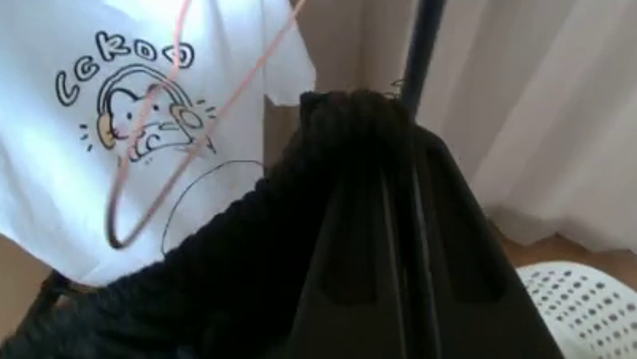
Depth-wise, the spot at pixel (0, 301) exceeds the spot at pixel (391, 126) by 1.185 m.
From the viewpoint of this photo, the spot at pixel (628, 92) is 0.829 m away.
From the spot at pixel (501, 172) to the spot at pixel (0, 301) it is 1.221 m.
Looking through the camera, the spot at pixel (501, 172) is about 1.147 m away.
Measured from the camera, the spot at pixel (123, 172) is 0.712 m away.
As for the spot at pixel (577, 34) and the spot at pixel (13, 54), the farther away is the spot at pixel (577, 34).
